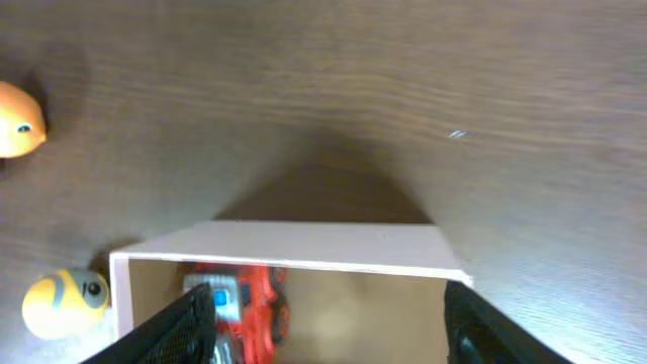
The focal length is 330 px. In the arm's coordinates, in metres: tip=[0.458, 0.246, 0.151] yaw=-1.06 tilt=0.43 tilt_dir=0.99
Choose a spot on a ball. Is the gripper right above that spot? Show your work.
Ball: at (68, 296)
Spot straight below the gripper: (364, 216)
Error right in the image: about -0.236 m
Error up in the image: about -0.069 m
Image right, in the arm's axes = (cos(yaw), sin(yaw)) = (cos(-1.06), sin(-1.06)) = (0.489, -0.872)
Image up, in the arm's axes = (-sin(yaw), cos(yaw)) = (0.872, 0.489)
Move = error right * image right + error up * image up = -0.236 * (0.489, -0.872) + (-0.069) * (0.872, 0.489) = (-0.176, 0.172) m
Target = tip + move = (0.458, 0.246) + (-0.176, 0.172) = (0.282, 0.418) m
Length of the move = sqrt((-0.176)^2 + 0.172^2) = 0.246 m
Lined up (within 0.02 m)? 0.246 >= 0.02, so no
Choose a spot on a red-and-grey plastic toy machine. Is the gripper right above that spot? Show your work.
Red-and-grey plastic toy machine: at (253, 308)
Spot straight below the gripper: (364, 216)
Error right in the image: about -0.071 m
Error up in the image: about -0.059 m
Image right, in the arm's axes = (cos(yaw), sin(yaw)) = (cos(-1.06), sin(-1.06)) = (0.489, -0.872)
Image up, in the arm's axes = (-sin(yaw), cos(yaw)) = (0.872, 0.489)
Move = error right * image right + error up * image up = -0.071 * (0.489, -0.872) + (-0.059) * (0.872, 0.489) = (-0.086, 0.033) m
Target = tip + move = (0.458, 0.246) + (-0.086, 0.033) = (0.372, 0.279) m
Length of the move = sqrt((-0.086)^2 + 0.033^2) = 0.092 m
Lined up (within 0.02 m)? 0.092 >= 0.02, so no
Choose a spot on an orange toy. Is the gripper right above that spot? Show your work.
Orange toy: at (23, 135)
Spot straight below the gripper: (364, 216)
Error right in the image: about -0.291 m
Error up in the image: about 0.062 m
Image right, in the arm's axes = (cos(yaw), sin(yaw)) = (cos(-1.06), sin(-1.06)) = (0.489, -0.872)
Image up, in the arm's axes = (-sin(yaw), cos(yaw)) = (0.872, 0.489)
Move = error right * image right + error up * image up = -0.291 * (0.489, -0.872) + 0.062 * (0.872, 0.489) = (-0.088, 0.284) m
Target = tip + move = (0.458, 0.246) + (-0.088, 0.284) = (0.370, 0.530) m
Length of the move = sqrt((-0.088)^2 + 0.284^2) = 0.297 m
Lined up (within 0.02 m)? 0.297 >= 0.02, so no
